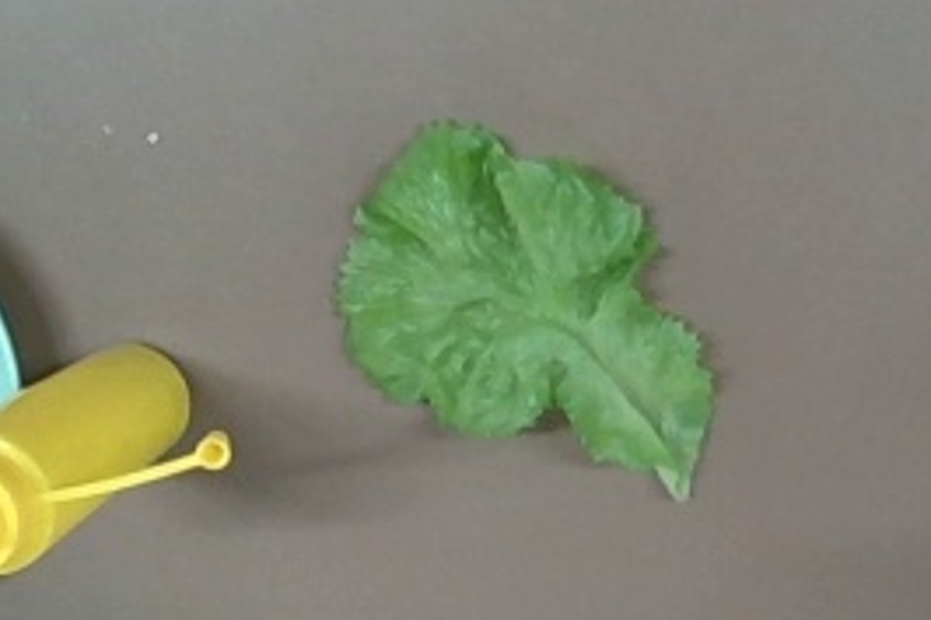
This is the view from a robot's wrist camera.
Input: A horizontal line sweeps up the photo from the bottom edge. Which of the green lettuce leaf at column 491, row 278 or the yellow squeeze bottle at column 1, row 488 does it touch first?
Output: the yellow squeeze bottle
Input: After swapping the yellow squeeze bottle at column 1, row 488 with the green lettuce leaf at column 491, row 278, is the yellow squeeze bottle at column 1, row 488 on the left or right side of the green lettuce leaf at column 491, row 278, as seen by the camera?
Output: right
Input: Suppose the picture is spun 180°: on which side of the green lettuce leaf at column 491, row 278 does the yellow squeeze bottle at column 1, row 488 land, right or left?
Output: right
